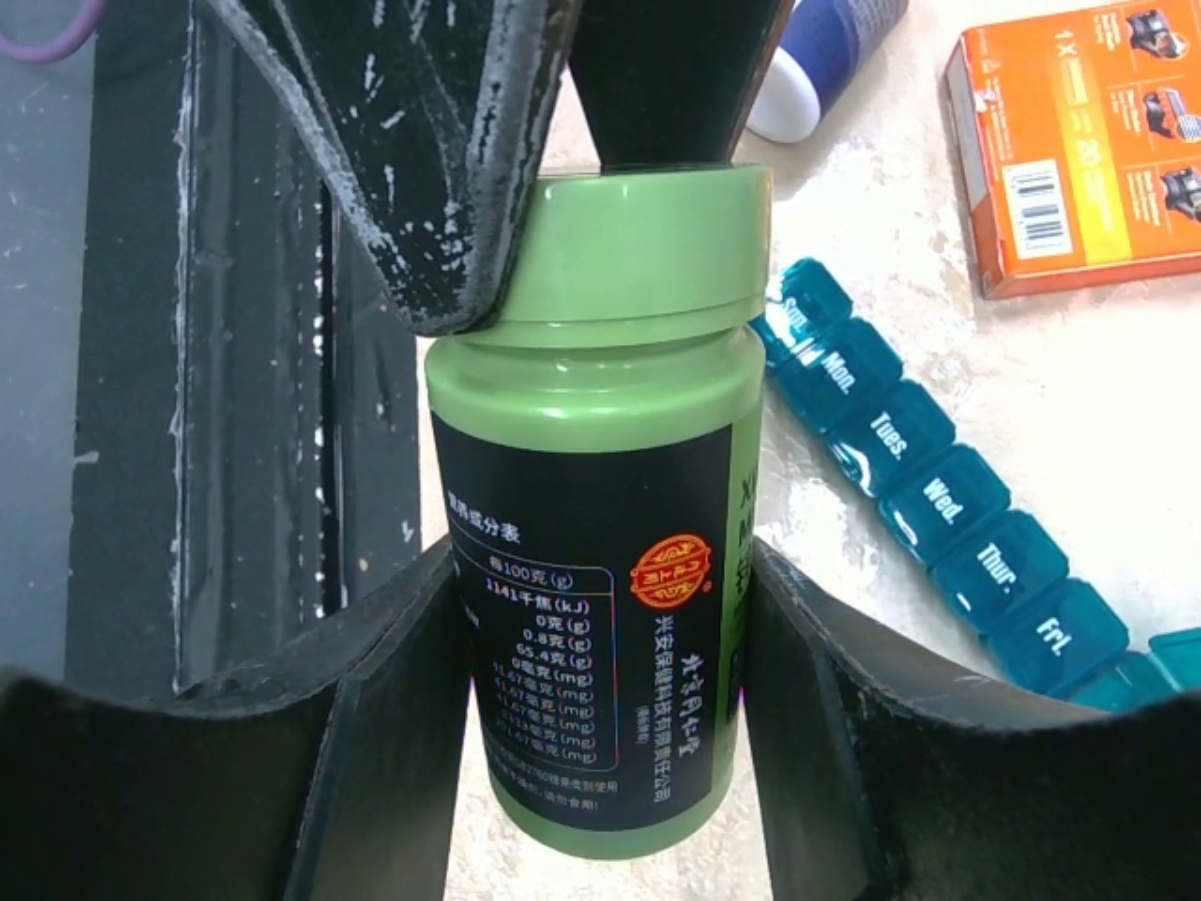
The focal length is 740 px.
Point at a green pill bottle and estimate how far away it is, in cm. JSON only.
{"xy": [597, 413], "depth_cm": 9.2}
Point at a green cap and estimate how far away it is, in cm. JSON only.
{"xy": [640, 258], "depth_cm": 8.7}
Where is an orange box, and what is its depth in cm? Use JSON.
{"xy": [1074, 104], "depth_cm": 26.5}
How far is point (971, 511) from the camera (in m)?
0.252
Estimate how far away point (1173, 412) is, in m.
0.270
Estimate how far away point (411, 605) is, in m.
0.103
